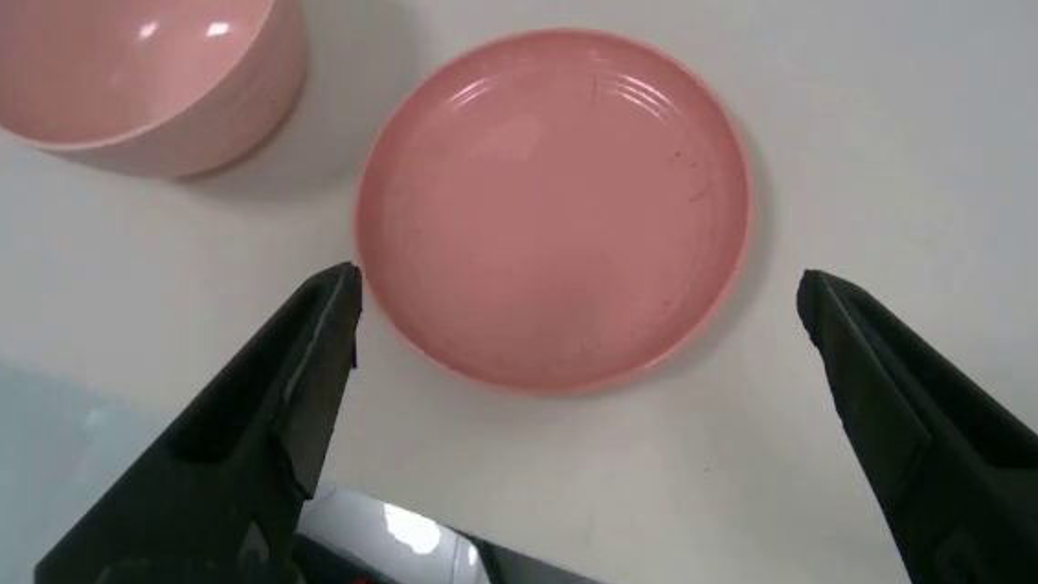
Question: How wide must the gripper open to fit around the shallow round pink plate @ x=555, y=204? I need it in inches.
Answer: roughly 7.1 in

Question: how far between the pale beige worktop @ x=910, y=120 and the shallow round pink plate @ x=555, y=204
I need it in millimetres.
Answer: Looks like 181 mm.

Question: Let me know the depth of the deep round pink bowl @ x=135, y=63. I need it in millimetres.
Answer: I'd estimate 319 mm.

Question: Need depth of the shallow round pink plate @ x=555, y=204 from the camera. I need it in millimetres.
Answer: Maybe 297 mm.

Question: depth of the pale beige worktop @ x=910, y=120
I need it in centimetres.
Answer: Looks like 29.3 cm.

